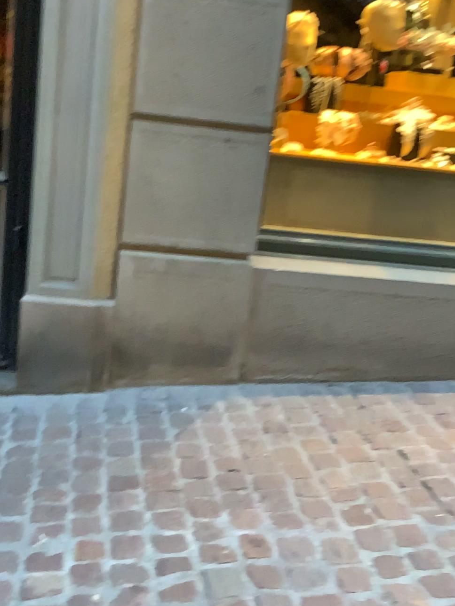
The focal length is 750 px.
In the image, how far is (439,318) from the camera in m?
3.05

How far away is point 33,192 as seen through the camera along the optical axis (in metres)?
2.66

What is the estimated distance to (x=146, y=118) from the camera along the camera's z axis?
266 centimetres

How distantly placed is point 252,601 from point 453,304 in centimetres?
164

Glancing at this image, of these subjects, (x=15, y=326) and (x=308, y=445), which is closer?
(x=308, y=445)

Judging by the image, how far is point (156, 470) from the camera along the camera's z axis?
7.67 feet

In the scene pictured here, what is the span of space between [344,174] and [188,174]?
771mm

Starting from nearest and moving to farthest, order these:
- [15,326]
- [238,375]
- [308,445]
1. [308,445]
2. [15,326]
3. [238,375]

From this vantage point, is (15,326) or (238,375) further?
(238,375)

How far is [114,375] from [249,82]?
120 centimetres

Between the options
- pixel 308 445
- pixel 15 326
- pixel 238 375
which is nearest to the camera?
pixel 308 445

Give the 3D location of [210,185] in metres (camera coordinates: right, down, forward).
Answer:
(-0.06, -0.44, 2.76)

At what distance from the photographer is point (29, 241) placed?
271 cm

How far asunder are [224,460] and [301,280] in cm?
82

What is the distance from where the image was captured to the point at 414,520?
2.14m

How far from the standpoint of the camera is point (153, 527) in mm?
2054

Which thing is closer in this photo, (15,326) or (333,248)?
(15,326)

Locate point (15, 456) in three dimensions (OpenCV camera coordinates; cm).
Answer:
(-66, 48, 238)

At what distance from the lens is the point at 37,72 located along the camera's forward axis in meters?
2.57

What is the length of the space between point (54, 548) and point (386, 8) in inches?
99.8

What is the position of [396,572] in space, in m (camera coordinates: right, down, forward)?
(0.42, 0.66, 1.92)

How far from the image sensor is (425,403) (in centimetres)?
288

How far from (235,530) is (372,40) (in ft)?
7.32
